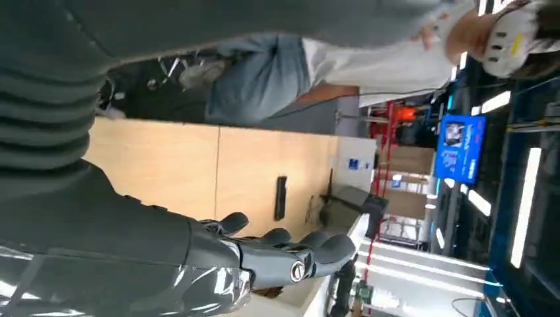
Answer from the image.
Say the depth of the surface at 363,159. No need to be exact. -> around 171 centimetres
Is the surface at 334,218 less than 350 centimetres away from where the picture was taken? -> yes
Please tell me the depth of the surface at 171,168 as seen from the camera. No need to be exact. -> around 55 centimetres
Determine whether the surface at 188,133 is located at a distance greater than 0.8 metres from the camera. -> no
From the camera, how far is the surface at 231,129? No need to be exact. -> around 72 centimetres
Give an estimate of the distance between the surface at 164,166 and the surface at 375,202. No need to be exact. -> around 120 centimetres
